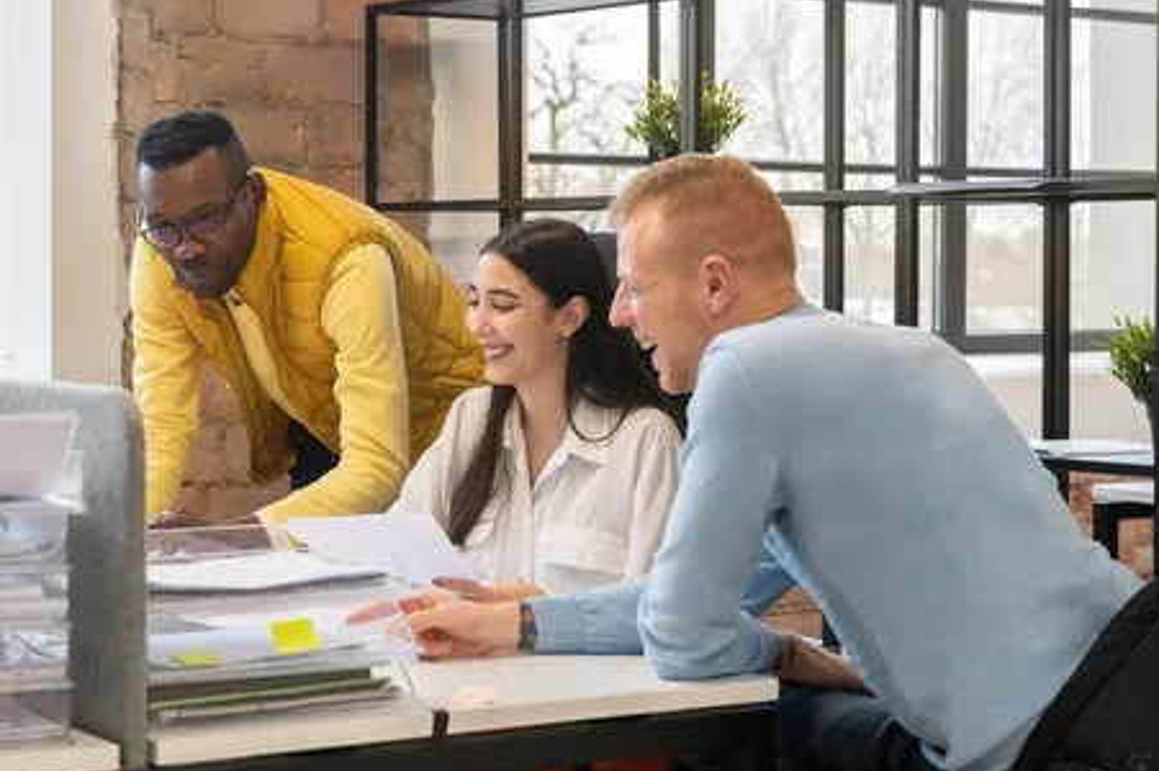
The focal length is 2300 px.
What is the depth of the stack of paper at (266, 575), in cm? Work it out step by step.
Edges: (150, 591), (373, 569)
True span ≈ 22.1 cm
Apparent span = √((373 - 150)² + (591 - 569)²) = 224 px
Depth = focal length × true span / apparent span = 2300 × 22.1 / 224 = 226.9 cm
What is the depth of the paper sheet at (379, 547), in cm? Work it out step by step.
Edges: (284, 526), (470, 567)
True span ≈ 20.1 cm
Apparent span = √((470 - 284)² + (567 - 526)²) = 190 px
Depth = focal length × true span / apparent span = 2300 × 20.1 / 190 = 243.3 cm
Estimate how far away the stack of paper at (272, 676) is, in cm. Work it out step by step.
Edges: (147, 679), (399, 647)
True span ≈ 21.5 cm
Apparent span = √((399 - 147)² + (679 - 647)²) = 254 px
Depth = focal length × true span / apparent span = 2300 × 21.5 / 254 = 194.7 cm
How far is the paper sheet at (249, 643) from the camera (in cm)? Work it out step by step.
Edges: (147, 645), (374, 640)
True span ≈ 19.3 cm
Apparent span = √((374 - 147)² + (645 - 640)²) = 227 px
Depth = focal length × true span / apparent span = 2300 × 19.3 / 227 = 195.6 cm
